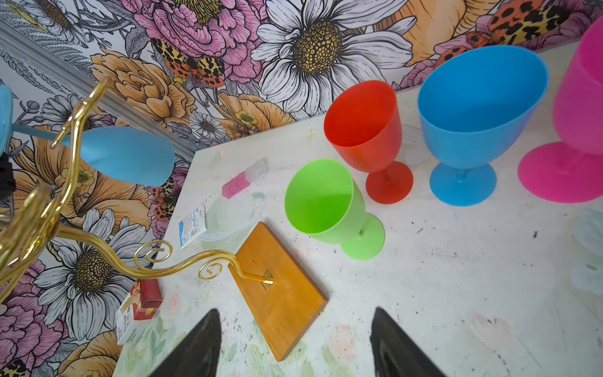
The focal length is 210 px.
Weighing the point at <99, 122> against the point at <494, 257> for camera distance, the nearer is the point at <494, 257>.
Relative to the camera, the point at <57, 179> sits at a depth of 0.55 m.
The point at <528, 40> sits 0.32 m from the camera.
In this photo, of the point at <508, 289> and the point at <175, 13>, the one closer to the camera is the point at <508, 289>.
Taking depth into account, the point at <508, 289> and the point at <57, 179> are 0.93 m apart.
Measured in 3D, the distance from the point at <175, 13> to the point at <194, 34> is 0.04 m.
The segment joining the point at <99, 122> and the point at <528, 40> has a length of 0.98 m.
